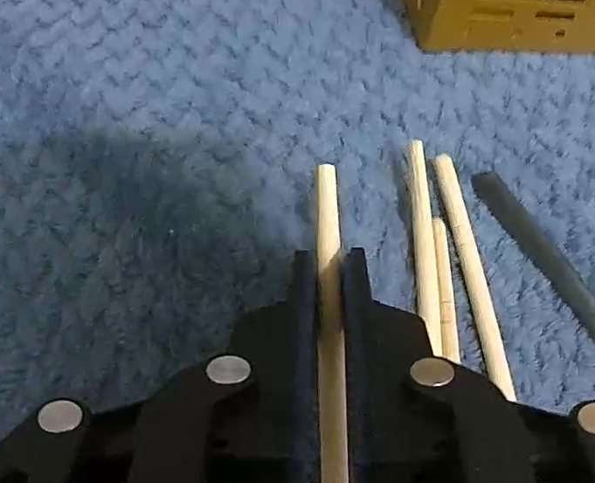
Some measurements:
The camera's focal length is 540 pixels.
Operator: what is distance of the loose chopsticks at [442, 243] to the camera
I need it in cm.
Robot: 16.5
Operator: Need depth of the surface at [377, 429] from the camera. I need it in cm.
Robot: 7.7
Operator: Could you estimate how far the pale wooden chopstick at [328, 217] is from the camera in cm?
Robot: 15.2
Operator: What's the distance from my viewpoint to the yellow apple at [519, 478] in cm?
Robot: Not in the image.
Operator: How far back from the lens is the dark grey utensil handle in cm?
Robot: 16.4
